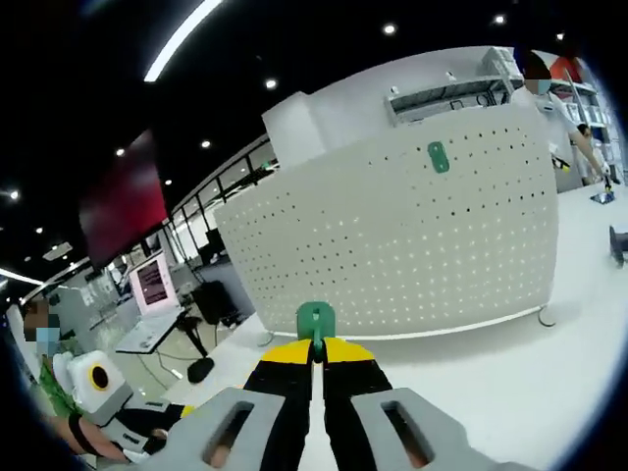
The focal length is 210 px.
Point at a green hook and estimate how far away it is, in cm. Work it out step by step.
Position in the image: (316, 322)
Opposite edges: (297, 330), (336, 330)
Size in the image = 336 - 297 = 39 px
Actual size ≈ 2.5 cm
Depth = focal length × actual size / size in the image = 210 × 2.5 / 39 = 13.5 cm
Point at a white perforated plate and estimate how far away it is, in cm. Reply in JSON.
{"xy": [392, 245], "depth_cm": 31.6}
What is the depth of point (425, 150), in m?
0.244
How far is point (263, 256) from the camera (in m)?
0.448
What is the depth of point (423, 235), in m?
0.288
